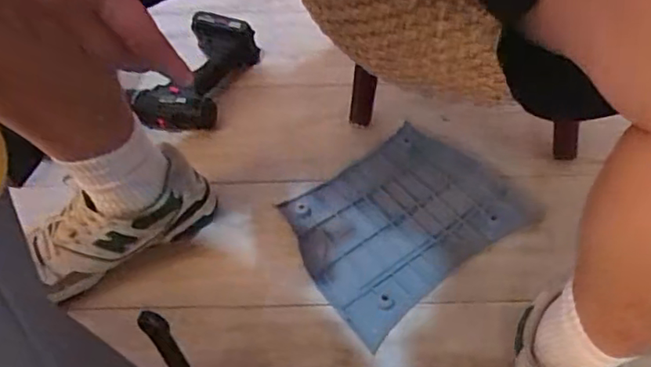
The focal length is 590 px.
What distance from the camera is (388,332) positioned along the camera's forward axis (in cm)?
70.6

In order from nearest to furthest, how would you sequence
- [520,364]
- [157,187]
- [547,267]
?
[520,364]
[547,267]
[157,187]

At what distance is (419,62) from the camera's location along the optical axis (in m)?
0.643

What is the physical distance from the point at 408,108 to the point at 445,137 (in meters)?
0.073

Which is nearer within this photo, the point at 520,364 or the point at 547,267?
the point at 520,364

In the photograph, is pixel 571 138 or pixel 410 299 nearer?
pixel 410 299

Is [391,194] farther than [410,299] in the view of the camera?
Yes

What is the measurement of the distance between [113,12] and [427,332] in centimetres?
50.4

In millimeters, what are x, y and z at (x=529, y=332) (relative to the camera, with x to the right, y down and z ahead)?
(212, 155, 587)

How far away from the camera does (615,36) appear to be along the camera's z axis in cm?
29.5

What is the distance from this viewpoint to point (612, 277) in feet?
1.269

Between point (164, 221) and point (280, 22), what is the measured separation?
525 millimetres

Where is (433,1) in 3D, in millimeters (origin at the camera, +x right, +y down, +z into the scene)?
(109, -180, 595)

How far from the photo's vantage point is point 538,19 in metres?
0.373

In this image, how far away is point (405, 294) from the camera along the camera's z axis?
730mm

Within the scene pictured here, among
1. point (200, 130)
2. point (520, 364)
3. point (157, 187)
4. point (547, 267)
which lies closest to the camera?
point (520, 364)

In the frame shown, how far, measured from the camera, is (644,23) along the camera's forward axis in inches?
10.63

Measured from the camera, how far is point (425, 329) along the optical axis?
0.702 m

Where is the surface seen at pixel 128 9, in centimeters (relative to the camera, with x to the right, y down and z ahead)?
(-10.7, -9.6, 35.5)

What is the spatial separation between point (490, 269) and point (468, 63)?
10.39 inches

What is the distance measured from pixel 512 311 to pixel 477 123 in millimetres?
302

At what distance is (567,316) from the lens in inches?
19.68

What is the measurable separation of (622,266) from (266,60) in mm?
783
